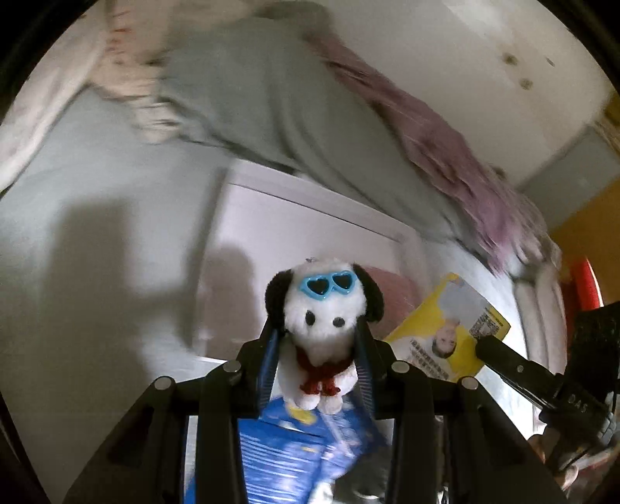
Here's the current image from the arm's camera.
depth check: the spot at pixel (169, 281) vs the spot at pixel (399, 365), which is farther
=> The spot at pixel (169, 281).
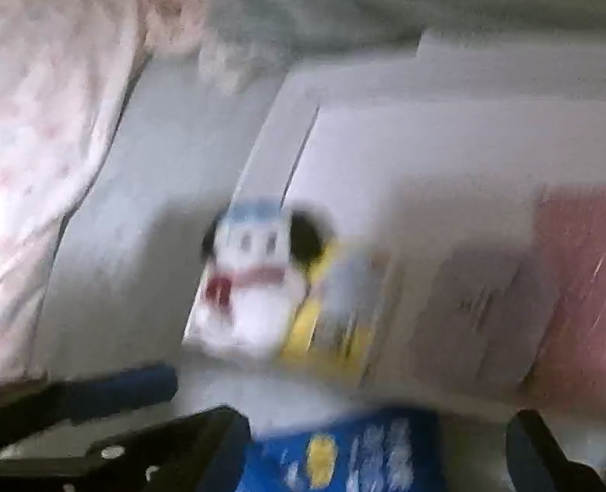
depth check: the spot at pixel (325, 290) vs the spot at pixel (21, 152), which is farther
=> The spot at pixel (21, 152).
